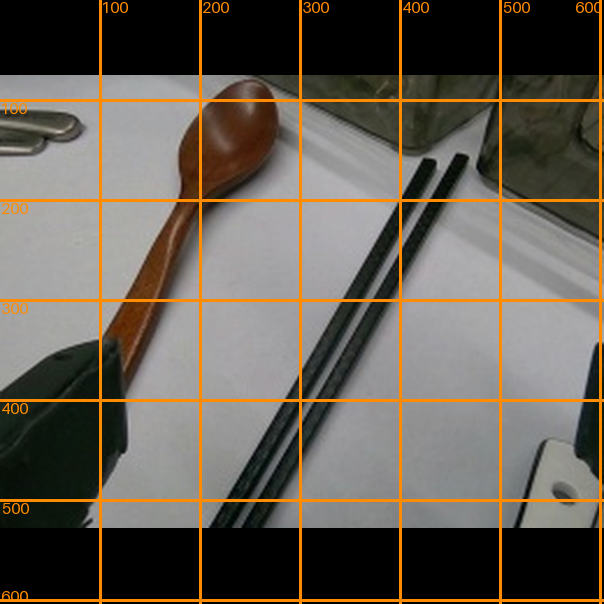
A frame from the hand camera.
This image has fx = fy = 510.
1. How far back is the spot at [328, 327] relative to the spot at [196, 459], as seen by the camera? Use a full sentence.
The depth offset of the spot at [328, 327] relative to the spot at [196, 459] is 2.5 cm.
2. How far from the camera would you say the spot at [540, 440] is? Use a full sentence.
Looking through the camera, the spot at [540, 440] is about 14.0 cm away.
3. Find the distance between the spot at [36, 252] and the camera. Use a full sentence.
Along the camera's viewing axis, the spot at [36, 252] is 20.3 cm out.
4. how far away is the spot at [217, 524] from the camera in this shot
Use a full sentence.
The spot at [217, 524] has a depth from the camera of 12.9 cm.
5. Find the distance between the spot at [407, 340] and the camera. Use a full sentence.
In camera coordinates, the spot at [407, 340] has a depth of 16.4 cm.
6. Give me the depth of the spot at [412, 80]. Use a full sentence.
The spot at [412, 80] is at a depth of 20.3 cm.
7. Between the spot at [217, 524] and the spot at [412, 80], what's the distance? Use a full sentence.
The direct distance between the spot at [217, 524] and the spot at [412, 80] works out to 17.6 cm.
